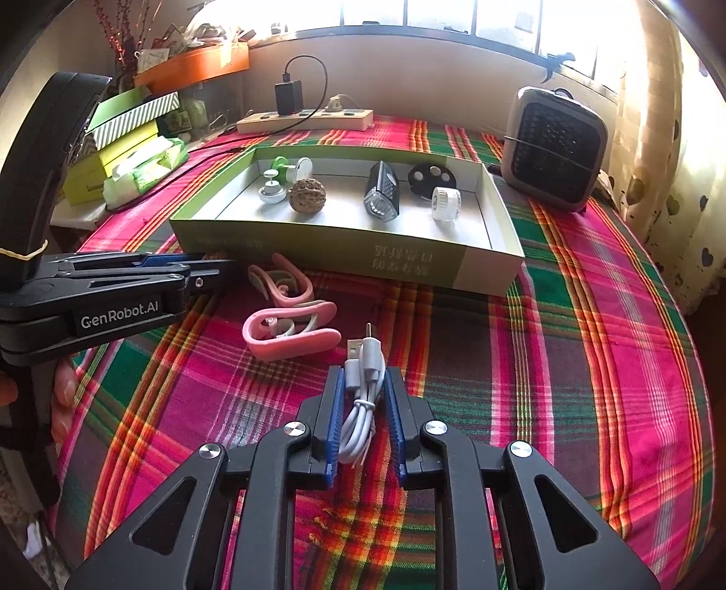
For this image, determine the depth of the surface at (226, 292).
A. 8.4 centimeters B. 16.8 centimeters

B. 16.8 centimeters

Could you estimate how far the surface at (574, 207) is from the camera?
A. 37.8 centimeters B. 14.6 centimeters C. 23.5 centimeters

C. 23.5 centimeters

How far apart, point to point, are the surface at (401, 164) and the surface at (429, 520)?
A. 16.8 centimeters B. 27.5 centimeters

B. 27.5 centimeters

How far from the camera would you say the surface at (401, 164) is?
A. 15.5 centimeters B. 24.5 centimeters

B. 24.5 centimeters

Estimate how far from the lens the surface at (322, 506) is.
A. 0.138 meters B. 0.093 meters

B. 0.093 meters

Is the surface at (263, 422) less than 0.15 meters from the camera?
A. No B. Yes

B. Yes

